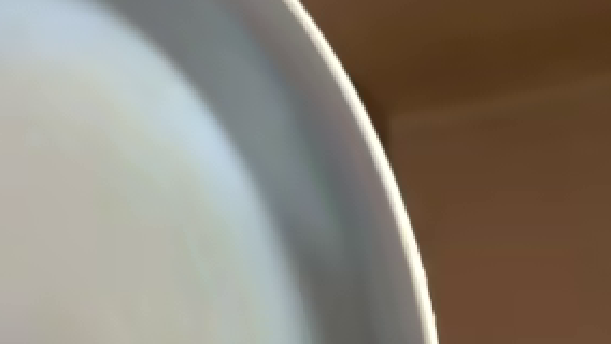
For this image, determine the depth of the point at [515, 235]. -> about 760 millimeters
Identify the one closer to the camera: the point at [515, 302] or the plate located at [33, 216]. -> the plate located at [33, 216]
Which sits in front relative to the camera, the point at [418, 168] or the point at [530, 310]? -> the point at [530, 310]
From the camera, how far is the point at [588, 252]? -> about 717 millimeters
